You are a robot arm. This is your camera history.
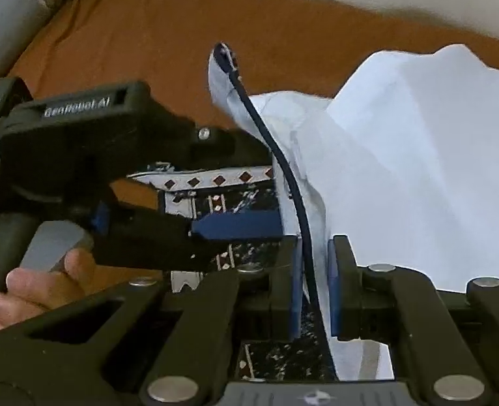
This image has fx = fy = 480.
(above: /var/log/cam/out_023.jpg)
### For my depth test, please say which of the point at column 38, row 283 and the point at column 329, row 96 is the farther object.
That's the point at column 329, row 96.

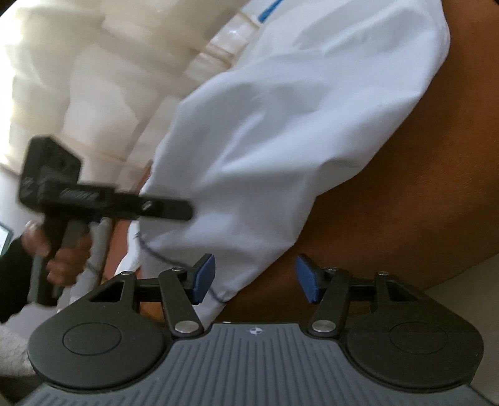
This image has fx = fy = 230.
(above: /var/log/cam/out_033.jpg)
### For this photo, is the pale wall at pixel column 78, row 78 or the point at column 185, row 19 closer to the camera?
The point at column 185, row 19, by the look of it.

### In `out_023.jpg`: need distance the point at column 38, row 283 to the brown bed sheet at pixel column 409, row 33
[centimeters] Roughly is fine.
Around 34cm.

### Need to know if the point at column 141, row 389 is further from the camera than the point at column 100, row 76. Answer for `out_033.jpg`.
no

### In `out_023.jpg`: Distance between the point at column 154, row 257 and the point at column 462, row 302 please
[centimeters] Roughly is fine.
18cm

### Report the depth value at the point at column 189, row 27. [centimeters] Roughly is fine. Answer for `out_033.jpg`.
Its depth is about 53cm.

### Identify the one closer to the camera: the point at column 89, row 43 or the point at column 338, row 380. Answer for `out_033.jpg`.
Should be the point at column 338, row 380.

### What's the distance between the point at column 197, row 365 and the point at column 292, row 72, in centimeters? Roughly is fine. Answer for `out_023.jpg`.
About 37cm.

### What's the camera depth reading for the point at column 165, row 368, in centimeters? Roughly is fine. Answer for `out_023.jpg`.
Roughly 7cm from the viewpoint.

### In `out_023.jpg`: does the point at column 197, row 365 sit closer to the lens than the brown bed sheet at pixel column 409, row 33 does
yes

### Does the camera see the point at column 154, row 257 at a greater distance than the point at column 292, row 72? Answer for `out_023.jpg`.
no

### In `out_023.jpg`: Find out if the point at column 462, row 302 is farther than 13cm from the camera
no

